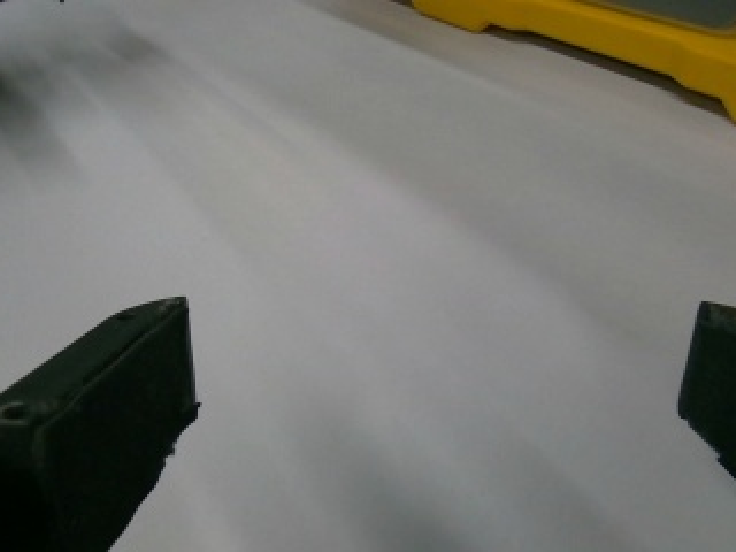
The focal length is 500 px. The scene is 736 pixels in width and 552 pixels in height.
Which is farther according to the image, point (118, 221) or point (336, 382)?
point (118, 221)

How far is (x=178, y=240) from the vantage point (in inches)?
8.14

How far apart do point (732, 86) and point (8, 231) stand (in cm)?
31.3

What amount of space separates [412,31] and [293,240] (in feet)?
0.56

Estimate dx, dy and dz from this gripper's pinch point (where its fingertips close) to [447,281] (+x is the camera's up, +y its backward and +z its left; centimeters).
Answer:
(0.5, -5.6, -1.4)

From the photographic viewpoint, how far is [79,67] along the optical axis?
13.38 inches

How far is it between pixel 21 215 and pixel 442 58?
8.74 inches

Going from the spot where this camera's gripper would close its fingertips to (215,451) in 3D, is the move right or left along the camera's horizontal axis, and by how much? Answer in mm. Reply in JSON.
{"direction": "left", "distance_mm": 56}

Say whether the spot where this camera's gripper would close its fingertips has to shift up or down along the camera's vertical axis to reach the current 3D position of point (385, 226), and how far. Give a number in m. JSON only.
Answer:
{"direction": "up", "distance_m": 0.025}

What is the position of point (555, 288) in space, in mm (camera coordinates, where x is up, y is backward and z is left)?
(-4, -158, -60)

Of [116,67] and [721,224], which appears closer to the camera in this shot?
[721,224]

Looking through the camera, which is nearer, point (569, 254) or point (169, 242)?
point (569, 254)

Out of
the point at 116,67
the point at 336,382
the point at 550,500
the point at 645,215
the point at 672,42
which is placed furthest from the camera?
the point at 116,67

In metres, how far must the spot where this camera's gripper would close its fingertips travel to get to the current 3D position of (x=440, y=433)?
0.04

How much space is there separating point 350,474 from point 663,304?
0.345 ft

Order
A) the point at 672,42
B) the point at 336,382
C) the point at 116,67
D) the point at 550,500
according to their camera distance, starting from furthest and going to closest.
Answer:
the point at 116,67 → the point at 672,42 → the point at 336,382 → the point at 550,500

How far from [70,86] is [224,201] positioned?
189 millimetres

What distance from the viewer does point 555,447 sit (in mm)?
127

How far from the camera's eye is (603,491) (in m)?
0.12

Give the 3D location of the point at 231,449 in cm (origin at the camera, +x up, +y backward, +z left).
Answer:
(-4.9, -14.3, 3.9)

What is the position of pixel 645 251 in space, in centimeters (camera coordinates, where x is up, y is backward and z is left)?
(0.8, -16.2, -9.2)

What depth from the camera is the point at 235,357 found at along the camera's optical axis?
0.16 meters

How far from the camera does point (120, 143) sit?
0.870 feet

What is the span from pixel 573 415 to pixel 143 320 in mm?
108

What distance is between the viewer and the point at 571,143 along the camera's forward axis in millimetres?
203

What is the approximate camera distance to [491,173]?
0.20m

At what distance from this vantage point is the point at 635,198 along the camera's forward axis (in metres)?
0.18
